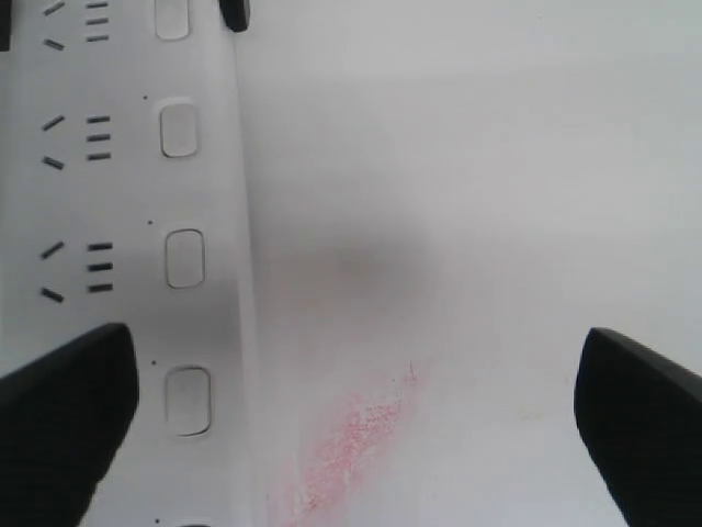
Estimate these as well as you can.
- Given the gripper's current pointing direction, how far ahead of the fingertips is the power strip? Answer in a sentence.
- Only counting the approach direction, the power strip is forward of the fingertip plane by 59 mm.
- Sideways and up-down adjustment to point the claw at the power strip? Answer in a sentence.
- The sideways and vertical offset from the gripper's axis to the power strip is 70 mm left and 19 mm up.
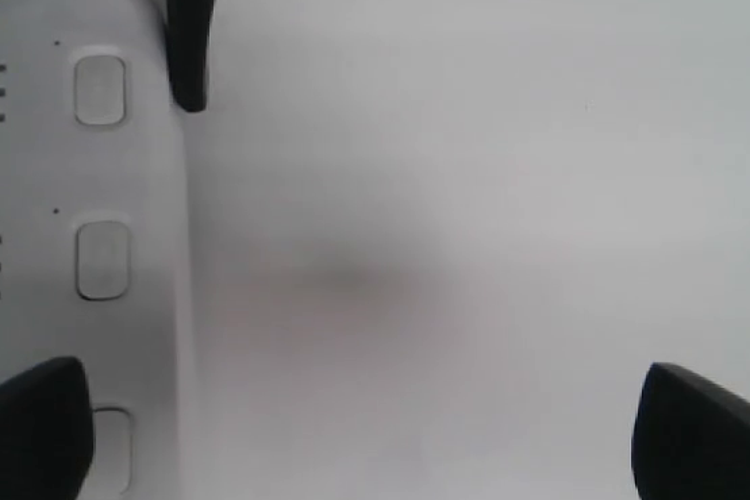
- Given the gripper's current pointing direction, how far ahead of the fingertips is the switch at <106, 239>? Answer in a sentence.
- Only counting the approach direction, the switch at <106, 239> is forward of the fingertip plane by 45 mm.
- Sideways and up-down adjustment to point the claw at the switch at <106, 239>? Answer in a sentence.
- The sideways and vertical offset from the gripper's axis to the switch at <106, 239> is 58 mm left and 23 mm up.
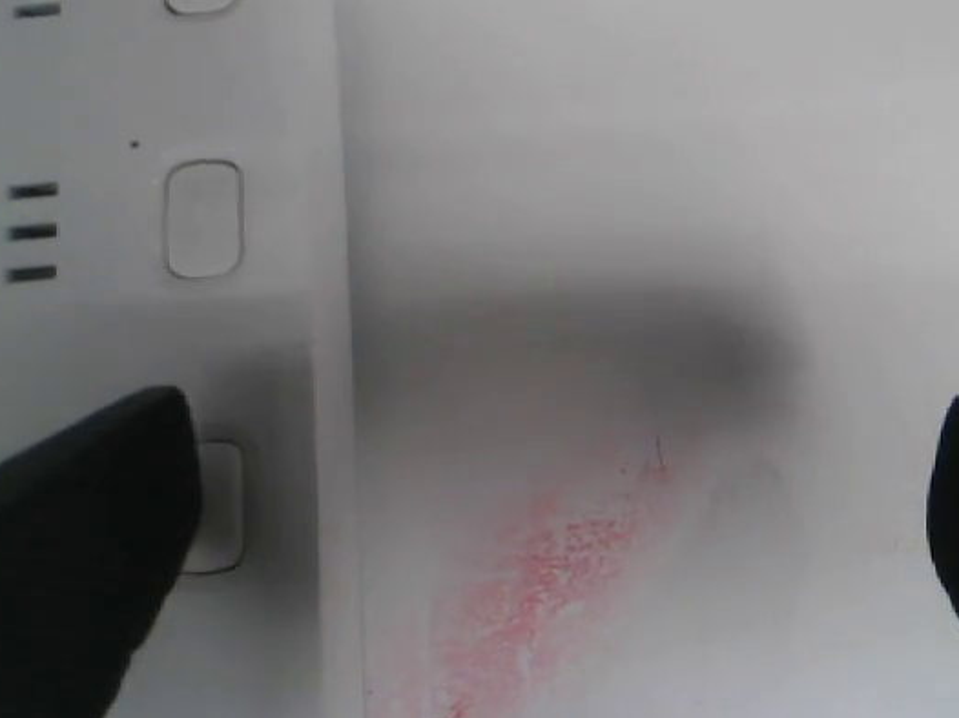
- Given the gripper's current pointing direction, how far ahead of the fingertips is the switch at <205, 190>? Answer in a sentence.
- Only counting the approach direction, the switch at <205, 190> is forward of the fingertip plane by 27 mm.
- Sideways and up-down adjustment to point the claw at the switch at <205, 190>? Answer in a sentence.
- The sideways and vertical offset from the gripper's axis to the switch at <205, 190> is 52 mm left and 36 mm up.
